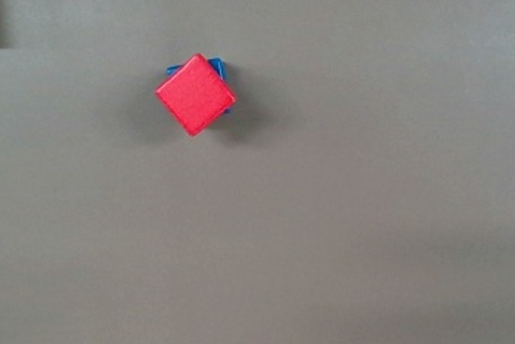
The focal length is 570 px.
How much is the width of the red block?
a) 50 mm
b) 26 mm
a

